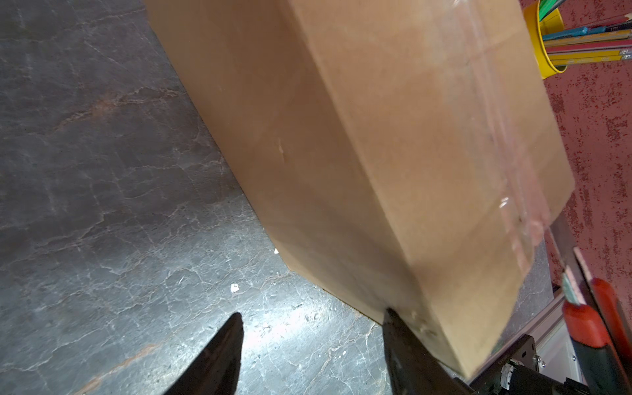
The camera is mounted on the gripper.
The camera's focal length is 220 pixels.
### Could you tell me how far apart the point at [229, 367] and the point at [234, 196] really are in centimetres?
13.9

### Along the viewing direction, how far away is the point at [571, 91] in centimetres?
46.8

### Say the depth of the point at [88, 59]. Measure in centimetres.
16.1

### Tell me which of the point at [255, 324] and the point at [148, 172] is more distant from the lens.
point at [255, 324]

### Camera-to-point at [229, 367] range in centimetres?
7.9

### What's the depth of the point at [234, 196] in this frame in centimetres?
19.9

### Straight-line distance, the point at [124, 329] to the point at [88, 59] in centimetres?
18.4

### What's the 3D distance the point at [255, 324] to the point at [148, 172] in centimetres?
14.8

